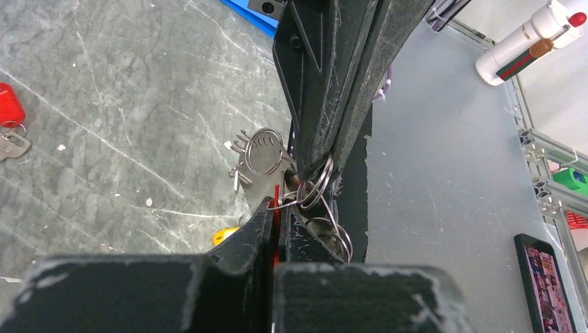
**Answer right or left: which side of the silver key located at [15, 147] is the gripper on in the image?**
right

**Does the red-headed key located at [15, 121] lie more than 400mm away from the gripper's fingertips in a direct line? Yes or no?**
No.

